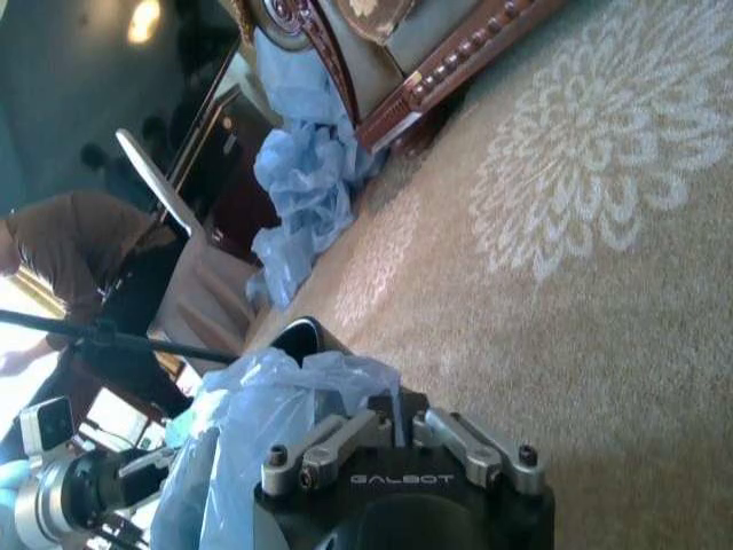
Tell me how far into the scene the surface at (x=143, y=173) sits, measured from the camera. Answer in mm. 1830 millimetres
Which is further off, the surface at (x=325, y=148) or the surface at (x=514, y=213)? the surface at (x=325, y=148)
Estimate how far the surface at (x=328, y=48) lies from the surface at (x=514, y=213) in the physical scene. Answer in mm. 614 millimetres
The surface at (x=355, y=55) — depth? Answer in mm. 933 millimetres
The surface at (x=688, y=105) vs the surface at (x=328, y=48): is the first one nearer the camera? Write 1 for yes and 0 for no. 1
need distance the surface at (x=501, y=57) to the surface at (x=688, y=105)
Answer in mm. 556 millimetres
